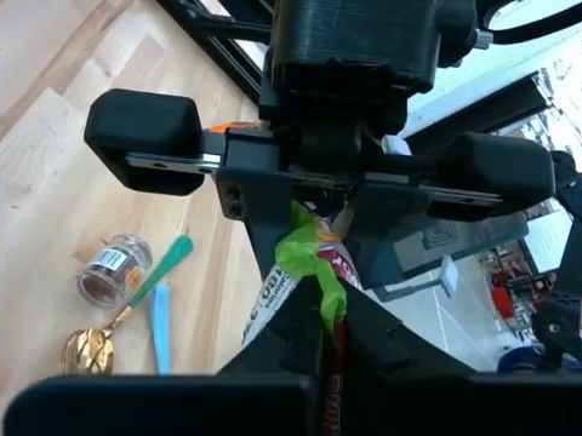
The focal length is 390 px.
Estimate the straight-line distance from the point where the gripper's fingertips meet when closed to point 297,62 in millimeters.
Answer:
67

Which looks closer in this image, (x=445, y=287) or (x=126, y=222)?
(x=126, y=222)

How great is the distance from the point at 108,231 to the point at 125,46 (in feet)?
0.826

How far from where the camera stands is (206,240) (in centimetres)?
44.8

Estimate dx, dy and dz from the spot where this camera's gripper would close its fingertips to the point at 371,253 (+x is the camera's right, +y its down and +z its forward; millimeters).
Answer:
(25, -5, 53)

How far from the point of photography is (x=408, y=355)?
6.3 centimetres

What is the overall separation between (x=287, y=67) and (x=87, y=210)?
28.3cm

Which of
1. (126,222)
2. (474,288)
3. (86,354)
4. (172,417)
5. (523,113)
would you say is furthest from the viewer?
(474,288)

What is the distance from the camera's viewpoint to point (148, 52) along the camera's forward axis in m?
0.498

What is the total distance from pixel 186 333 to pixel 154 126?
0.275 metres

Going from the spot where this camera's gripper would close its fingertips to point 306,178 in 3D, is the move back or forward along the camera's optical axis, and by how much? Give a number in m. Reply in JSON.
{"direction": "forward", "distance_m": 0.057}

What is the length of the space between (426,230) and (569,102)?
11.190ft

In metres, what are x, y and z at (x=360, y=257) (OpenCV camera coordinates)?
(0.028, 0.016, 0.161)

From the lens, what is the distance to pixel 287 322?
7.5 centimetres

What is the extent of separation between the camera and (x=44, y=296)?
0.283 m

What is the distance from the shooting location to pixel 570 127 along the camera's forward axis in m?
4.122

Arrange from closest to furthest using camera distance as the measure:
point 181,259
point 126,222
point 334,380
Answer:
point 334,380 < point 126,222 < point 181,259

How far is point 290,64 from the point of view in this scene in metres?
0.122

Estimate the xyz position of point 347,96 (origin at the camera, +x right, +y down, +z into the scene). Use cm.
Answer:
(2.1, -4.5, 14.5)

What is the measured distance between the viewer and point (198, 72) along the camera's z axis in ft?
1.892

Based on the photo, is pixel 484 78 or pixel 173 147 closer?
pixel 173 147

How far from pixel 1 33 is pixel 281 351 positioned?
41.8 centimetres

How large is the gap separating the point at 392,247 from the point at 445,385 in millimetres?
2002

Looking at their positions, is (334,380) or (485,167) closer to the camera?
(334,380)

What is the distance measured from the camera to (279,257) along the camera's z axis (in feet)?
0.409

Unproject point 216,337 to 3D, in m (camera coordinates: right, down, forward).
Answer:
(-0.077, 0.123, 0.402)

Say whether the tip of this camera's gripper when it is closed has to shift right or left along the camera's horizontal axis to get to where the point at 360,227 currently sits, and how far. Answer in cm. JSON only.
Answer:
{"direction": "right", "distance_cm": 2.0}
